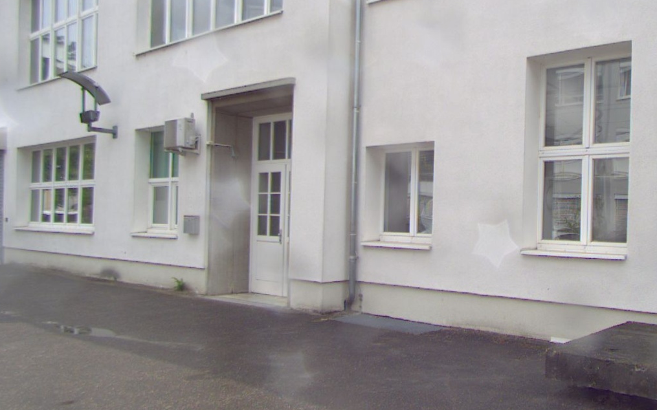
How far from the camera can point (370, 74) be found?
9.81 meters

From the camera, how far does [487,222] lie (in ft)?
26.9

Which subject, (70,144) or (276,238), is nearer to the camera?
(276,238)

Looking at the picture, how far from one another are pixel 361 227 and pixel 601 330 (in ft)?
13.8

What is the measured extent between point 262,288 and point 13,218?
1000cm

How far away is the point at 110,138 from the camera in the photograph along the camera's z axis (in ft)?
48.1

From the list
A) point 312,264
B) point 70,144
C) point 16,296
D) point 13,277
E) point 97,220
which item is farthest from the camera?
point 70,144

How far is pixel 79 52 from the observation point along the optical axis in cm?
1671

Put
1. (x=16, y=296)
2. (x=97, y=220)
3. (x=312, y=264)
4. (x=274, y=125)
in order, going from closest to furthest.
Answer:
1. (x=312, y=264)
2. (x=16, y=296)
3. (x=274, y=125)
4. (x=97, y=220)

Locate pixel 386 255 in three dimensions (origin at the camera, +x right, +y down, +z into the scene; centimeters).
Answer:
(88, 74, 953)

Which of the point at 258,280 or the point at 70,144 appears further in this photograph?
the point at 70,144

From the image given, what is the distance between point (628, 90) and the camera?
6853mm

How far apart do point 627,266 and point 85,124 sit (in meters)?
11.4

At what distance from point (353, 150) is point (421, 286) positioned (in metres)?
2.32

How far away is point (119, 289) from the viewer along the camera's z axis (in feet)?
39.7

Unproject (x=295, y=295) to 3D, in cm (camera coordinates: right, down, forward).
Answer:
(-49, 137, 1010)

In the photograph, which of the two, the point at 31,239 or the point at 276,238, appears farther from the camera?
the point at 31,239

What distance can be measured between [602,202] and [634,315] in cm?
326

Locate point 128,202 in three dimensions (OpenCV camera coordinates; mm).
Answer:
(-4116, -50, 14068)

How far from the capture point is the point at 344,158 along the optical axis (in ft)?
33.0

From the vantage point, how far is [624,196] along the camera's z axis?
688 cm

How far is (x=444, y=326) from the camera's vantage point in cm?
857

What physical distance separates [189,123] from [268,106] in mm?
1452
